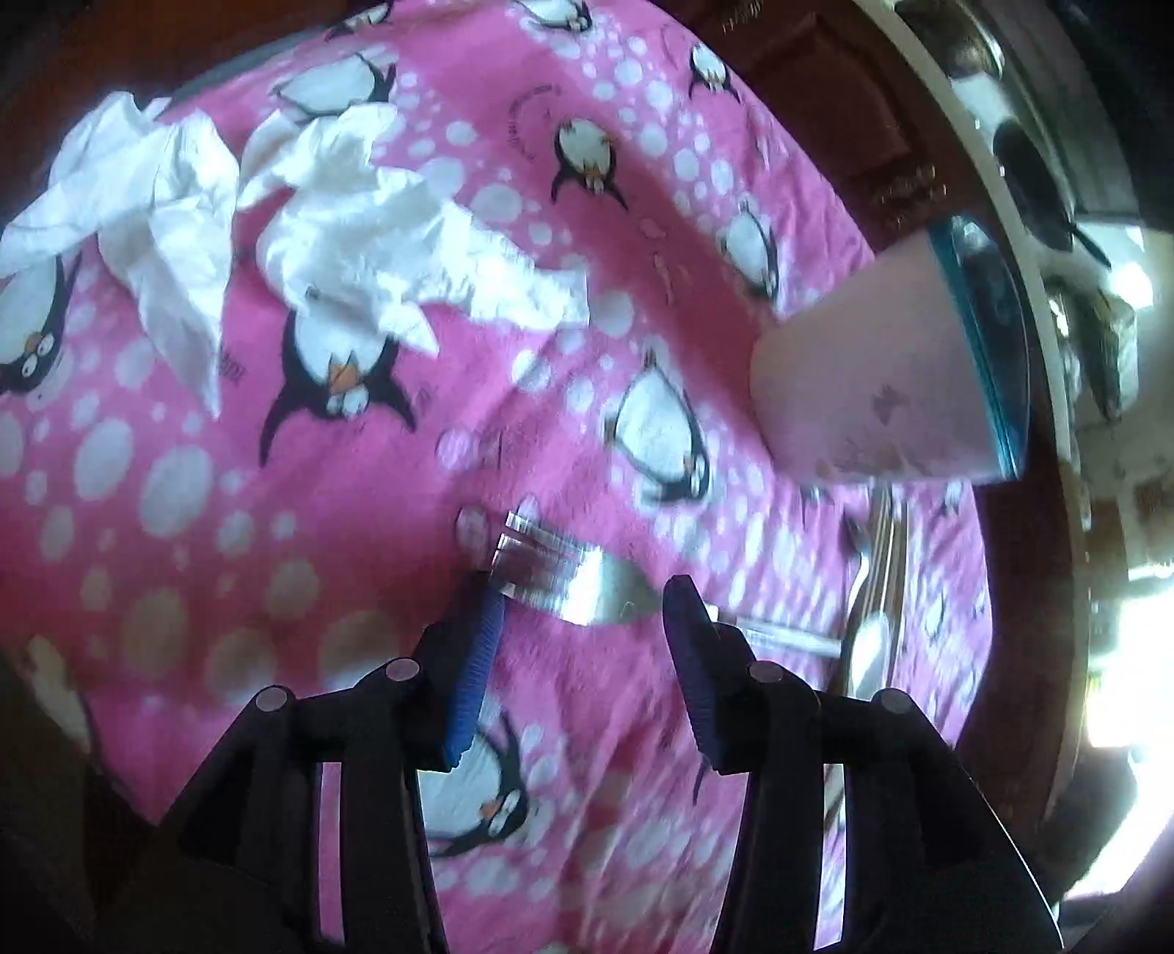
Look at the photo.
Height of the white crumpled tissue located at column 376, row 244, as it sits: 31 millimetres.
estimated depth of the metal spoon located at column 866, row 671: 220 millimetres.
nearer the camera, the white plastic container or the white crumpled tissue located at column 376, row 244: The white crumpled tissue.
